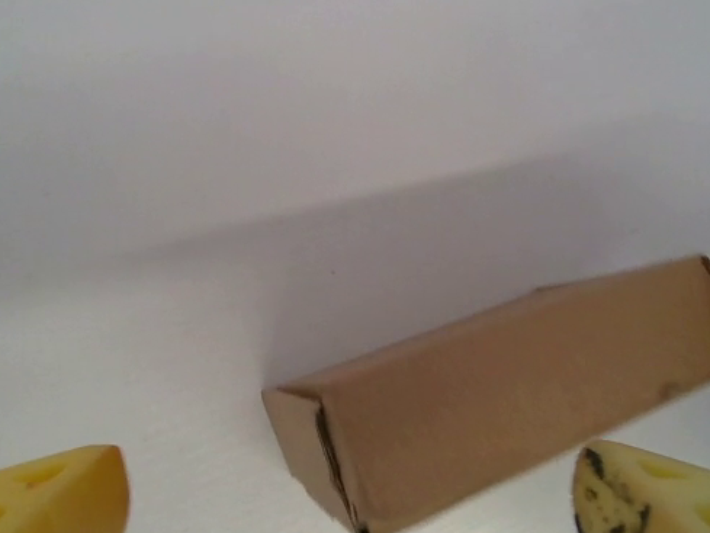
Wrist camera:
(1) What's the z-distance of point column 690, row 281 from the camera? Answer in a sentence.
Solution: The camera is separated from point column 690, row 281 by 20.6 cm.
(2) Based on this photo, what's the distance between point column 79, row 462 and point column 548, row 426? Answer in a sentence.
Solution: A string stretched from point column 79, row 462 to point column 548, row 426 would measure 13.4 cm.
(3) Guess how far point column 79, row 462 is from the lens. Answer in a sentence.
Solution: The z-distance from the camera to point column 79, row 462 is 8.3 cm.
